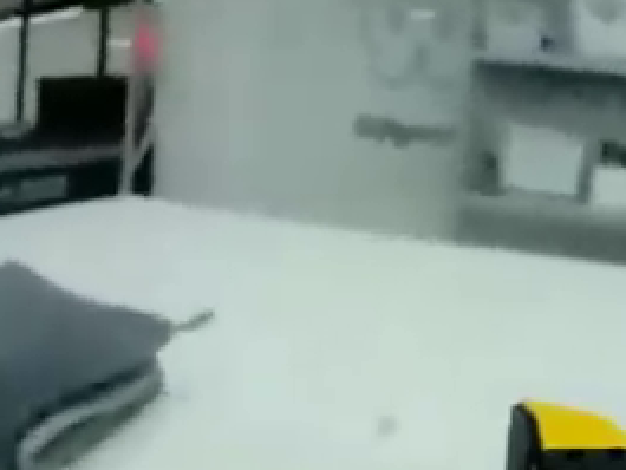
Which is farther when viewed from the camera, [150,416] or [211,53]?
[211,53]

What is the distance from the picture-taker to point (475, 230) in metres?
2.35

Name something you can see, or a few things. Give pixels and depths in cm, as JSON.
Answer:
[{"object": "towel", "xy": [15, 360], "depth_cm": 23.7}]

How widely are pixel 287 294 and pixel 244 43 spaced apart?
223.6cm

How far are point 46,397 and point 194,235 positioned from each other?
0.60 m

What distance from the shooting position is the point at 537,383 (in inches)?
15.35

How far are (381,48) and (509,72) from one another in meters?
0.67

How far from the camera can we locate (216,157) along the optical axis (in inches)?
105.16

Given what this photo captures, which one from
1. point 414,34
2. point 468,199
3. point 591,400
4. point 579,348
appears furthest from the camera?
point 414,34

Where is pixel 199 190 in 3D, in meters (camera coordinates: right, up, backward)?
(-0.625, 0.247, -2.717)

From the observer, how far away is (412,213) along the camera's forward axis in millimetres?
2565

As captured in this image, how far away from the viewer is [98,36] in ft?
11.24

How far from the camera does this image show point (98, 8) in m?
3.37

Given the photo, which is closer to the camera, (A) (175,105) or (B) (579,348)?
(B) (579,348)

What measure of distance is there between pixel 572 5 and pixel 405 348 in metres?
1.70

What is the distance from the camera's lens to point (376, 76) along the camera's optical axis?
2.49 meters

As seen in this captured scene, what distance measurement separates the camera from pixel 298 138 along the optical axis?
2.64 metres

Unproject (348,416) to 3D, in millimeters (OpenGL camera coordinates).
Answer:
(28, -127, -336)
